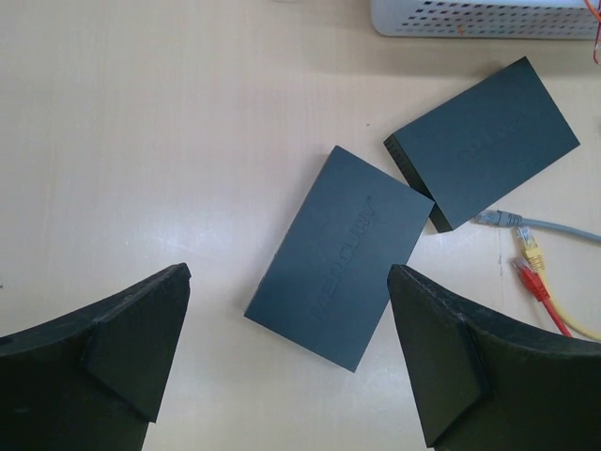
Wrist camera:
finger-to-black box located at <470, 150> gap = 24.9 cm.
gripper tip distance to the white basket located at <566, 19> = 35.0 cm.
